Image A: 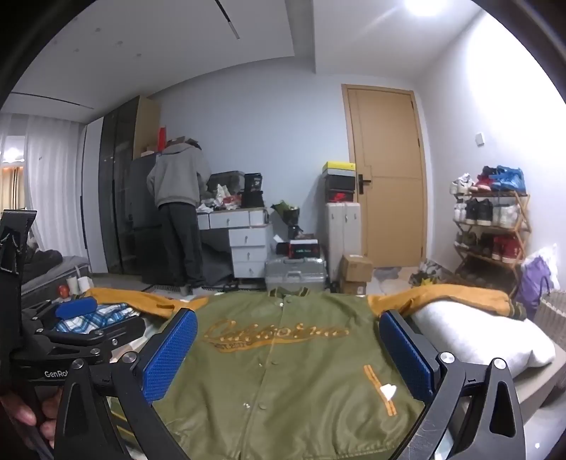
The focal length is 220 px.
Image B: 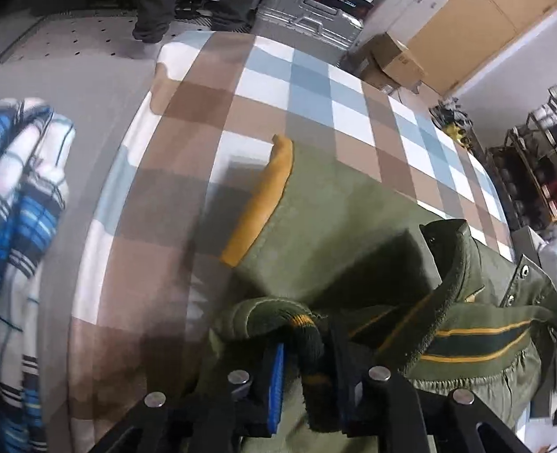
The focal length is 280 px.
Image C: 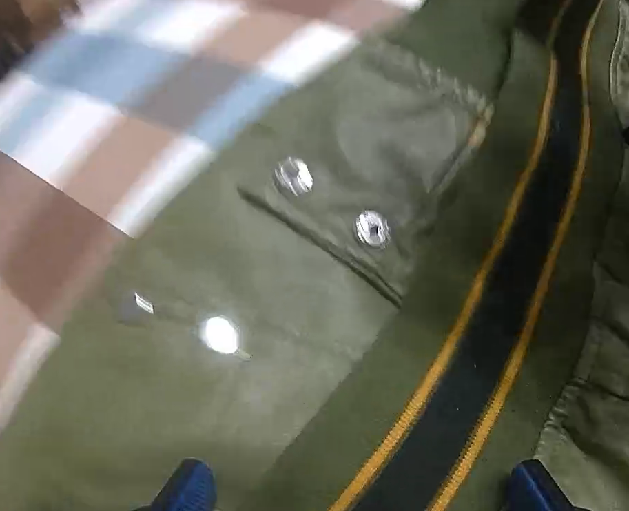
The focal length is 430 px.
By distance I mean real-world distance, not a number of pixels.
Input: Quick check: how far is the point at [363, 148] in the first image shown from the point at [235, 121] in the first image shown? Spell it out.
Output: one hundred thirty-two centimetres
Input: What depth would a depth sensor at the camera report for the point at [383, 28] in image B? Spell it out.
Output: one hundred eleven centimetres
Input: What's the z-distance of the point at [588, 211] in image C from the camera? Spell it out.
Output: sixteen centimetres
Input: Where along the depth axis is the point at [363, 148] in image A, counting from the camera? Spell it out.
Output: one hundred ninety-two centimetres
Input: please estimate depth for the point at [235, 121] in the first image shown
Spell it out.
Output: one hundred ninety-six centimetres
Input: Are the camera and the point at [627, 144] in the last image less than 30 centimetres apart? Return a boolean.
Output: true
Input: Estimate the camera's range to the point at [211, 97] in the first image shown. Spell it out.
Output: one hundred ninety-one centimetres
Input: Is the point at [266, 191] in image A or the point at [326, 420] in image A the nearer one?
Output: the point at [326, 420] in image A
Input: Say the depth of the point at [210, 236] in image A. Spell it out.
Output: two hundred five centimetres
